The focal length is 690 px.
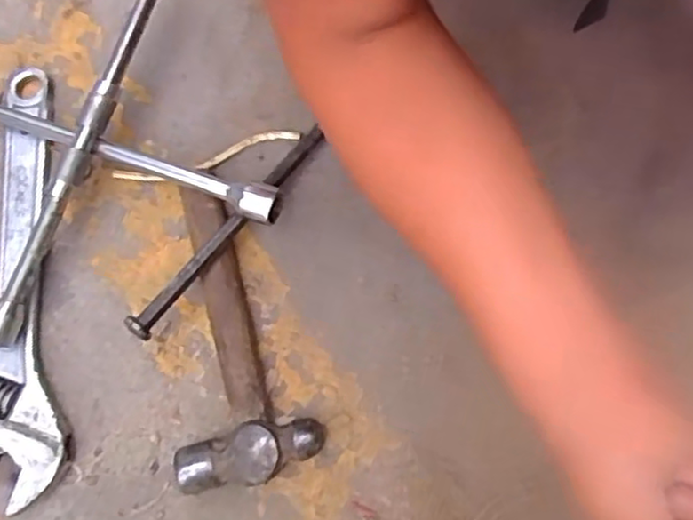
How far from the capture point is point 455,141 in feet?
1.067

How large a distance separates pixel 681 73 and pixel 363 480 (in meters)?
0.437

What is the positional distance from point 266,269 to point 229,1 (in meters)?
0.256

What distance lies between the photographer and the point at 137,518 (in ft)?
1.806

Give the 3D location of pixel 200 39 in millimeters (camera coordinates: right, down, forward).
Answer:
(-137, -207, 624)

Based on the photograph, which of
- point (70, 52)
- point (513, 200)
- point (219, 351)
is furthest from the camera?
point (70, 52)

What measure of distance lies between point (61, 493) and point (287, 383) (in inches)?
7.50

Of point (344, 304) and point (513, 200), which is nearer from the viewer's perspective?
point (513, 200)

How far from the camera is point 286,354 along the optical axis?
0.571 m

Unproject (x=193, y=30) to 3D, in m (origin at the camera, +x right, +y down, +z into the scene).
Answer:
(-0.144, -0.217, 0.625)

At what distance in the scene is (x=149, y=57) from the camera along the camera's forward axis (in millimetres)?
615

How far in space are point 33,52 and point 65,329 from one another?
0.853 feet

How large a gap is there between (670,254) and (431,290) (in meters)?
0.200

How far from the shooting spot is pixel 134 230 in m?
0.589

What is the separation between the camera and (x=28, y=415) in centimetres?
54.8

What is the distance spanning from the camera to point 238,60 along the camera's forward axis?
61.5 centimetres

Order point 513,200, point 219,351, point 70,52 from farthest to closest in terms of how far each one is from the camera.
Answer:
point 70,52 > point 219,351 > point 513,200

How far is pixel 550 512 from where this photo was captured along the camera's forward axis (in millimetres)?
533

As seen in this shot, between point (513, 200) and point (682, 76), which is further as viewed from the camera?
point (682, 76)

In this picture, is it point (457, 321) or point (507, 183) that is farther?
point (457, 321)

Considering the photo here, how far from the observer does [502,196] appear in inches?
12.86

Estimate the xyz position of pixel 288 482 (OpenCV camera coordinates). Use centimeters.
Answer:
(-4.5, 16.7, 55.2)

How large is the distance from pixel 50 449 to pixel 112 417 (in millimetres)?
49
